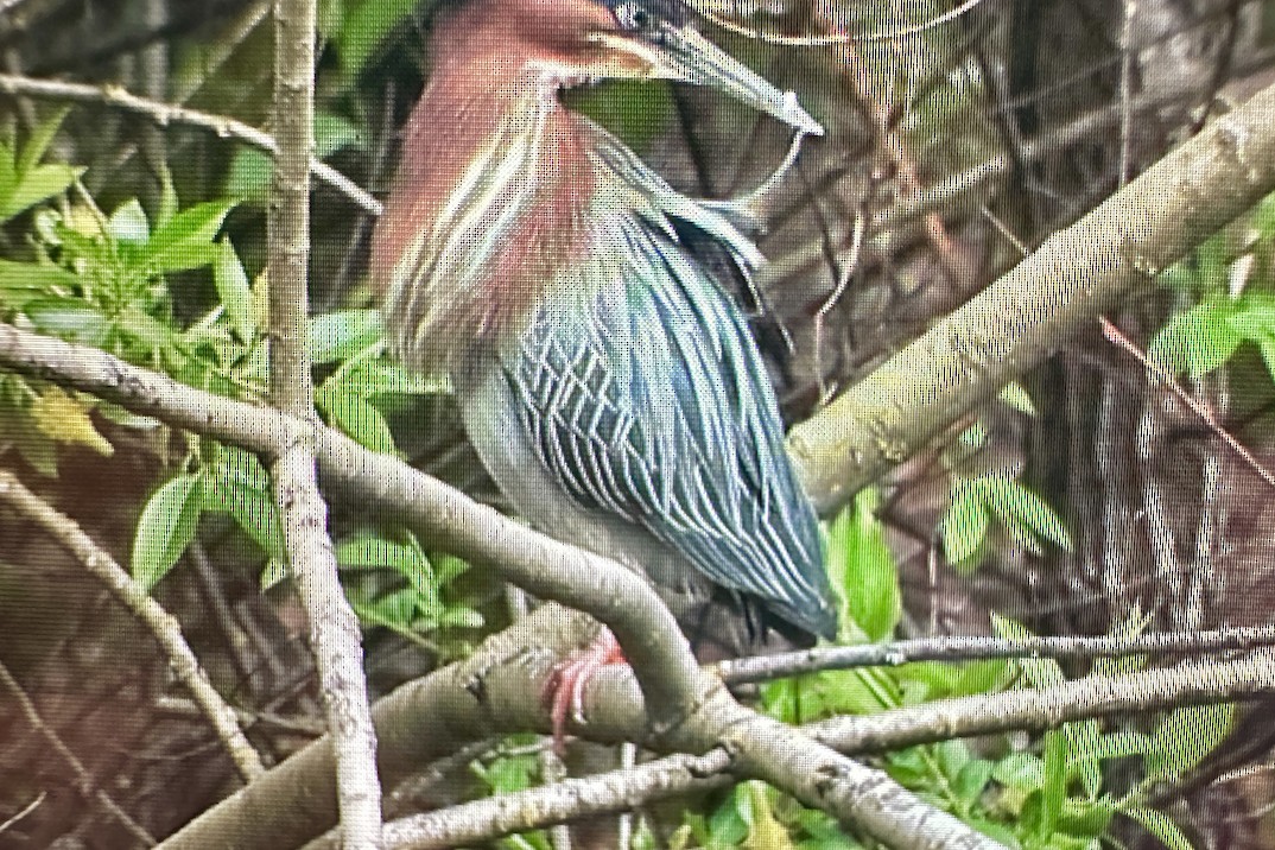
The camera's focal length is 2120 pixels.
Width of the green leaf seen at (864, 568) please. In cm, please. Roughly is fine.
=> 2 centimetres
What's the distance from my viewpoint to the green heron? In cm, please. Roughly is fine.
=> 68 centimetres
